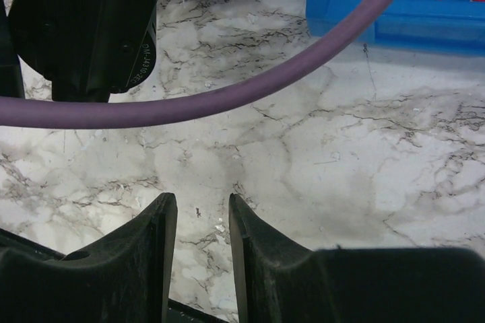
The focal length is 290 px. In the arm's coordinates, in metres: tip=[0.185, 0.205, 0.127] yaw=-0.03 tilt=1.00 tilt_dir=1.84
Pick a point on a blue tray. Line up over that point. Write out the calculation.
Blue tray: at (446, 26)
Where the gripper would land: (262, 191)
Gap right in the image ≈ 0.122 m
Gap up in the image ≈ 0.095 m
Image right, in the arm's axes = (cos(yaw), sin(yaw)) = (cos(-0.03), sin(-0.03)) = (1.000, -0.030)
Image up, in the arm's axes = (-sin(yaw), cos(yaw)) = (0.030, 1.000)
Move = gap right * image right + gap up * image up = 0.122 * (1.000, -0.030) + 0.095 * (0.030, 1.000) = (0.125, 0.091) m
Target = tip + move = (0.185, 0.205) + (0.125, 0.091) = (0.310, 0.296) m
Length of the move = sqrt(0.125^2 + 0.091^2) = 0.155 m
Lined up already (within 0.02 m)? 0.155 >= 0.02, so no
